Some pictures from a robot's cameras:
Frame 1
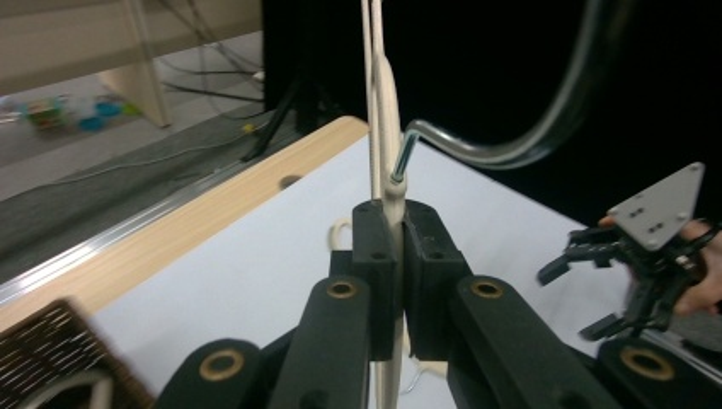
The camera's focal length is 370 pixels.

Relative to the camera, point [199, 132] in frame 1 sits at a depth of 173 centimetres.
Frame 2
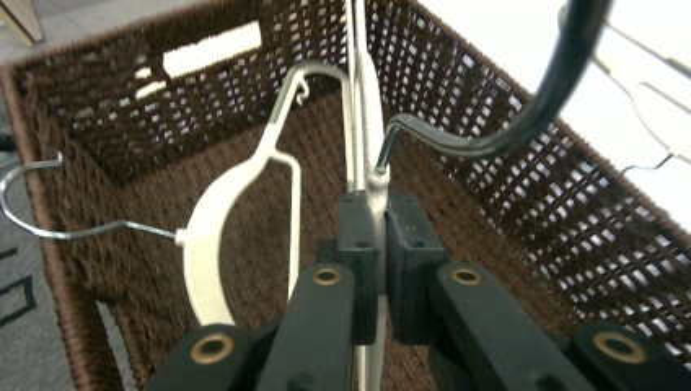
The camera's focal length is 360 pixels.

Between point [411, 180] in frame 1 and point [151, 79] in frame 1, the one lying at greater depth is point [151, 79] in frame 1.
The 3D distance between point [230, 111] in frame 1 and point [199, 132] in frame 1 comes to 22 centimetres.
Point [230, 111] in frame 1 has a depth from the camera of 187 centimetres.
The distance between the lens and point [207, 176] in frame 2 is 31 centimetres.
